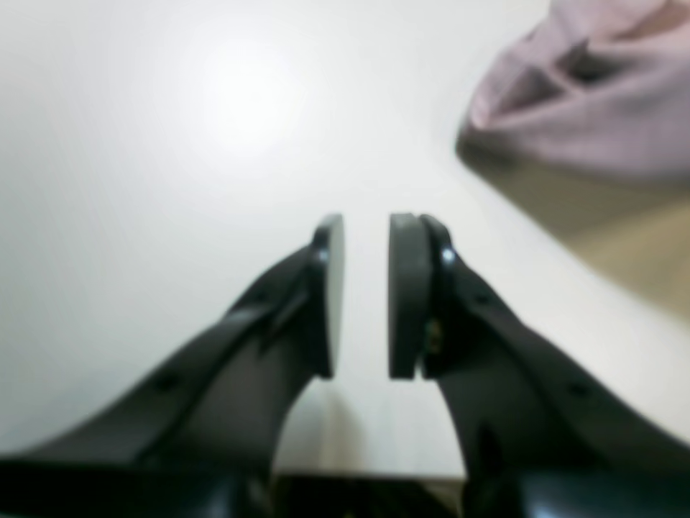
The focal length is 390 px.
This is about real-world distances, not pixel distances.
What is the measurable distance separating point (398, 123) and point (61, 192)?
169mm

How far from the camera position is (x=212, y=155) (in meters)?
0.198

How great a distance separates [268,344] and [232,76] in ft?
0.572

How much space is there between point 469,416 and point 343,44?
0.697 ft

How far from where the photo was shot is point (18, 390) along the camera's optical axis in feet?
0.543

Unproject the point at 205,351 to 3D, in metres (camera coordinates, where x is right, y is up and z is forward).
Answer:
(-0.024, -0.016, 0.070)

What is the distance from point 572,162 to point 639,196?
85 millimetres

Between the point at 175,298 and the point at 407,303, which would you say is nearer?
the point at 407,303

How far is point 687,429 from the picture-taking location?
9.38 inches

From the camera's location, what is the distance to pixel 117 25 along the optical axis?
0.646 ft

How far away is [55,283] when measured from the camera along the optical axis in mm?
174

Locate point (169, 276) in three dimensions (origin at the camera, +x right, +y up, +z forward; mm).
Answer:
(-80, -8, 185)

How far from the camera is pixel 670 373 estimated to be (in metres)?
0.242

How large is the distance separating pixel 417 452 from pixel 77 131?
0.224 meters

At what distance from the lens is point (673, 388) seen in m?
0.241

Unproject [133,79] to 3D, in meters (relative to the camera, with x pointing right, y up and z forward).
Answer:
(-0.101, 0.086, 0.195)

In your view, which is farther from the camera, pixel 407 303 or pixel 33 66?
pixel 33 66

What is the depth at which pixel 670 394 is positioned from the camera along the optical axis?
0.239 metres

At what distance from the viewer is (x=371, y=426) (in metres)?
0.195

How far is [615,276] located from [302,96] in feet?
0.741

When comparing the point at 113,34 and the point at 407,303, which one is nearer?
the point at 407,303
